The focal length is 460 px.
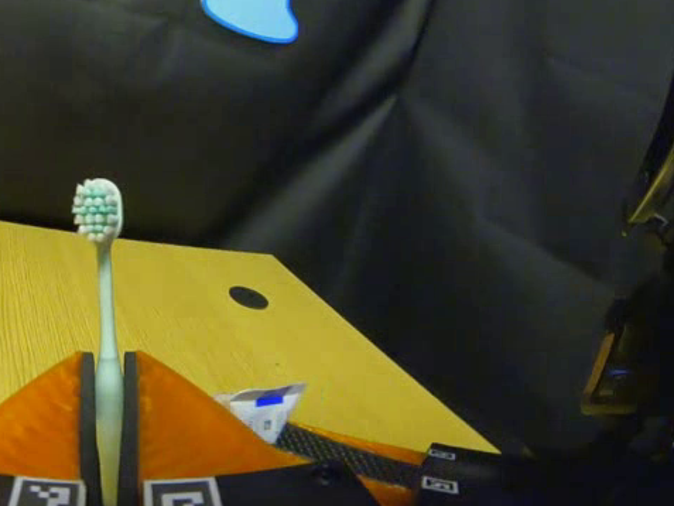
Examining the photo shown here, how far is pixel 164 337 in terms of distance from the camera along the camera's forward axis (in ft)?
1.251

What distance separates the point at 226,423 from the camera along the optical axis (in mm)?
108

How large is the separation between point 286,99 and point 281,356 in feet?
1.268

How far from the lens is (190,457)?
3.53 inches

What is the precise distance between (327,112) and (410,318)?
1.292ft

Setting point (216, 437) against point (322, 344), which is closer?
point (216, 437)

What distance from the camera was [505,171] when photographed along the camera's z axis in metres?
0.662

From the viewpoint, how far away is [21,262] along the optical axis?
0.366m

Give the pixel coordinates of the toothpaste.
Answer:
(266, 407)

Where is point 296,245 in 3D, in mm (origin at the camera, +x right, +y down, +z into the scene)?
(-68, -15, 744)

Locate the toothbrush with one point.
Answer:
[105,287]

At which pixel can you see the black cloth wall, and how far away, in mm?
[4,61], 329 mm

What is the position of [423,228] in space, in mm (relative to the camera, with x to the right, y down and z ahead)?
(143, -38, 733)

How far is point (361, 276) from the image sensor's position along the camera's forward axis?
81.5 centimetres

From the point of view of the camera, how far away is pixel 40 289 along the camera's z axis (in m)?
0.347

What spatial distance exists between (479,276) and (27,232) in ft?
2.084

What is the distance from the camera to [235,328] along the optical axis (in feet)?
1.477

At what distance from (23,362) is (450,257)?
23.81 inches

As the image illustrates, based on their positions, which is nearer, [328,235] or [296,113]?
[296,113]

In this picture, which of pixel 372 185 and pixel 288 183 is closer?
pixel 288 183
